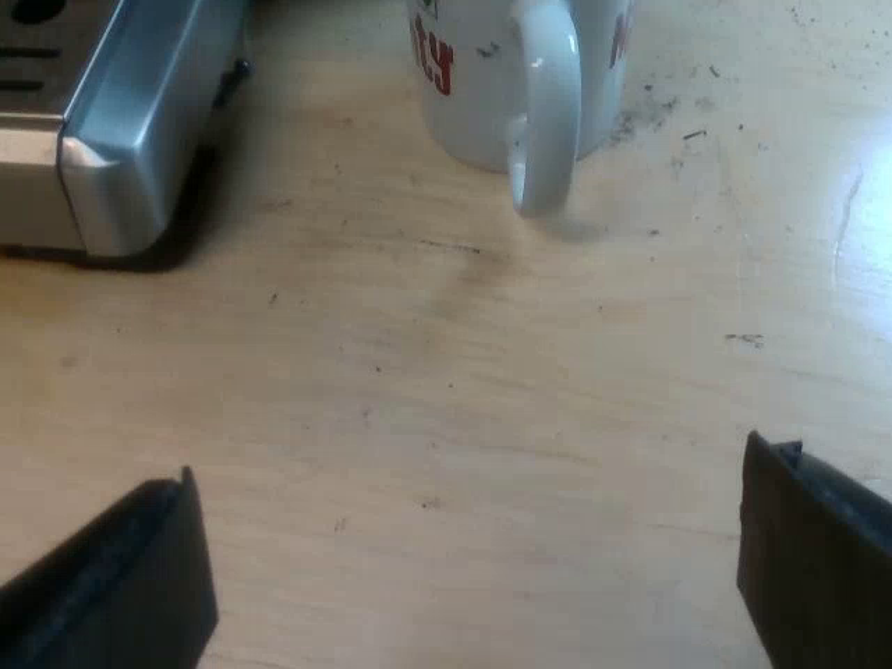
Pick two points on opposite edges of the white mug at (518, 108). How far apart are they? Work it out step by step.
True size ≈ 7.6 cm
Edge pixels: (423, 108), (619, 108)
Apparent size = 619 - 423 = 196 px
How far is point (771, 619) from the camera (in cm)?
10.0
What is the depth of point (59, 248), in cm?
32.3
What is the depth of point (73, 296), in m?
0.311
